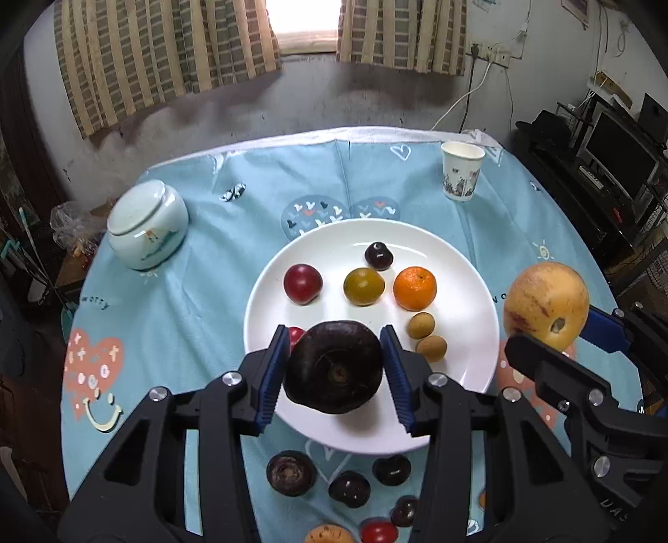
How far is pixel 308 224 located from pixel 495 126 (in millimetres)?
1160

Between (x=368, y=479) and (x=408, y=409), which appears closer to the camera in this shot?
(x=408, y=409)

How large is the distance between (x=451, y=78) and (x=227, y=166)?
3.077 ft

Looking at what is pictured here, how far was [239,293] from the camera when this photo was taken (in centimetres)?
28.3

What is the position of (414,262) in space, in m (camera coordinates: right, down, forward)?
(0.096, -0.003, 0.297)

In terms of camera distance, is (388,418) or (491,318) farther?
(491,318)

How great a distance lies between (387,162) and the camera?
1.413 feet

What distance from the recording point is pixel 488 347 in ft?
0.695

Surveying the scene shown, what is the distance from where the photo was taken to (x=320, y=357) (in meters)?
0.106

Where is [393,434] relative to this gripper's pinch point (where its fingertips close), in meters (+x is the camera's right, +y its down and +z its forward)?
(0.052, 0.112, 0.052)

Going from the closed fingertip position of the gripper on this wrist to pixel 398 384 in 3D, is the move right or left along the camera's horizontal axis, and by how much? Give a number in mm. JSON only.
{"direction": "right", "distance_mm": 24}

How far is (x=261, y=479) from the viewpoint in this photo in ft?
0.549

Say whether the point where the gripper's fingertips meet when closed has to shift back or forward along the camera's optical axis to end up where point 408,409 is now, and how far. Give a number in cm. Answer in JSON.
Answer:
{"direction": "back", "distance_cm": 5.9}

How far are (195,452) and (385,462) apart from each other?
18.3cm

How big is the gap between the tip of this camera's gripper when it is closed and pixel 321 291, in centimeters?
15.2

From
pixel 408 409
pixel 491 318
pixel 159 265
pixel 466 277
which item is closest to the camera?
pixel 408 409

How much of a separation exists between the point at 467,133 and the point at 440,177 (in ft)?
0.872

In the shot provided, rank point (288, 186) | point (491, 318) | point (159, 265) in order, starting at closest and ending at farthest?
point (491, 318) → point (159, 265) → point (288, 186)

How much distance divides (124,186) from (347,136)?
3.675 ft

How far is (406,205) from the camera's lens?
1.197ft

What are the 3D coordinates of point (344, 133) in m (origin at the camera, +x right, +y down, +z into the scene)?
(0.023, -0.272, 0.487)

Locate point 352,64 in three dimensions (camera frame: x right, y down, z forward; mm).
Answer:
(68, -722, 716)

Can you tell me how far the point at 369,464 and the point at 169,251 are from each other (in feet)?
1.163

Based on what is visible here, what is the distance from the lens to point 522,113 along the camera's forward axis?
83.6cm

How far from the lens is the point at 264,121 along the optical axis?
86.1 centimetres

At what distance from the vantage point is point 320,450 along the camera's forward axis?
0.614ft

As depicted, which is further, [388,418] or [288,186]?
[288,186]
